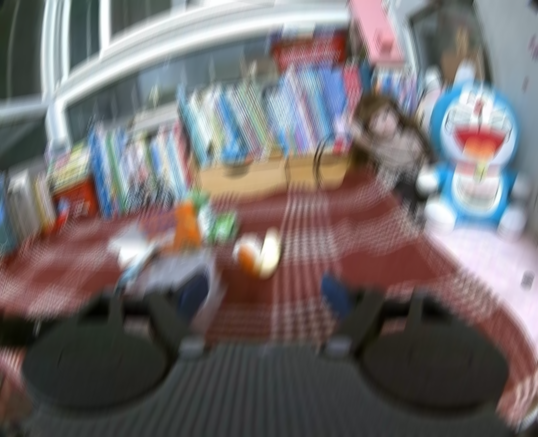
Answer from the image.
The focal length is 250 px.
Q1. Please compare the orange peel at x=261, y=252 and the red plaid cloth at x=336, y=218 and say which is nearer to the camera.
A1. the orange peel

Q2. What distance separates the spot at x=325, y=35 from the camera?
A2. approximately 0.536 m

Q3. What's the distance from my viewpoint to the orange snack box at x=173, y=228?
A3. approximately 0.359 m

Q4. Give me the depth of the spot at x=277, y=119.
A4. approximately 0.615 m

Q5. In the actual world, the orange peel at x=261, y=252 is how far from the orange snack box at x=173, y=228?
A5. approximately 0.140 m

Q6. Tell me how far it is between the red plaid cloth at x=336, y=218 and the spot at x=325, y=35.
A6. approximately 0.507 m

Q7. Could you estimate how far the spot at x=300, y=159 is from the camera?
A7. approximately 0.630 m

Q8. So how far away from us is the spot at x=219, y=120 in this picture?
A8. approximately 0.673 m

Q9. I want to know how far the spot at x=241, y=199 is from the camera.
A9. approximately 0.616 m

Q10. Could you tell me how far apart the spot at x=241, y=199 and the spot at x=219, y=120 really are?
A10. approximately 0.247 m

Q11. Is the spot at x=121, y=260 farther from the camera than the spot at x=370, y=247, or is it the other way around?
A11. the spot at x=121, y=260

